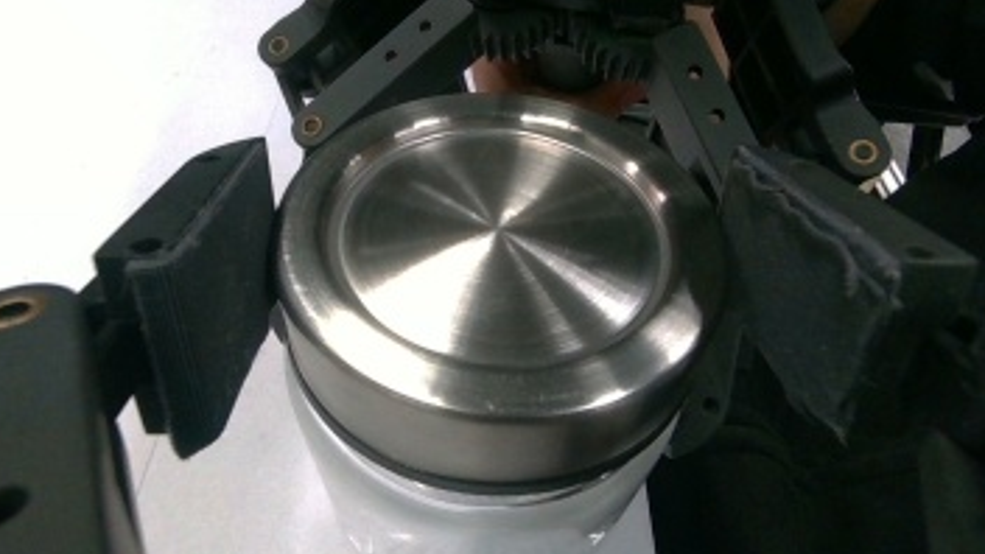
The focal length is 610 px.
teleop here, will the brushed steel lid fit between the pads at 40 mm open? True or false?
False.
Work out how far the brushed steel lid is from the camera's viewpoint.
91 mm.
